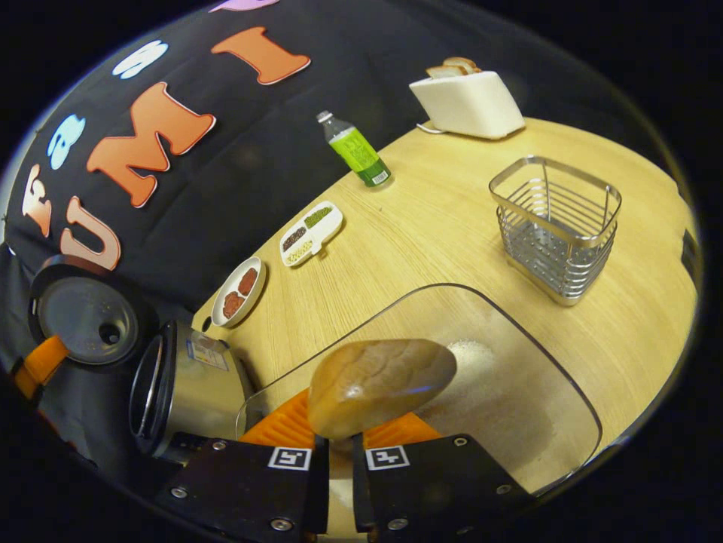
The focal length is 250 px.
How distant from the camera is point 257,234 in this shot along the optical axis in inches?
26.92

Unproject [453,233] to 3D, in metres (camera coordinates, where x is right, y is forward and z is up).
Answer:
(0.120, 0.297, 0.056)

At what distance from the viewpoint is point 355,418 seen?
0.077 meters

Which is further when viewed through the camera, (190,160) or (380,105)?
(380,105)

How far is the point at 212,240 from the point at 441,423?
742mm

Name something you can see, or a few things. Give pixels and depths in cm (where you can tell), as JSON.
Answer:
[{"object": "bench", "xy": [440, 226], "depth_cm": 31.6}, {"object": "wire chopstick holder", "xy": [557, 226]}, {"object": "wooden spoon", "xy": [379, 384]}]

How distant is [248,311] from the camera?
46.9 centimetres

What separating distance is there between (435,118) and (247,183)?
1.733ft

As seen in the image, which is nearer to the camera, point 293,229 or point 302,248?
point 302,248

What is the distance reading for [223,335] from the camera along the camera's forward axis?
0.496 metres

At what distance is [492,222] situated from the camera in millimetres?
268

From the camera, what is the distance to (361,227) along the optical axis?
429 mm

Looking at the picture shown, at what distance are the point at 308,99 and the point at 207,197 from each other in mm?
422

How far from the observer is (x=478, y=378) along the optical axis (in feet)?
0.549

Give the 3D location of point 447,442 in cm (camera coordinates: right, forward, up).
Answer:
(3.5, 6.6, -7.2)

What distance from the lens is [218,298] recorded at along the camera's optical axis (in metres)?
0.569

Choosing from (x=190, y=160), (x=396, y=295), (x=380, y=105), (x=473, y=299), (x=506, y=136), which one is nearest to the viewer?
(x=473, y=299)

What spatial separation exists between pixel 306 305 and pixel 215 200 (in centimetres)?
47.0
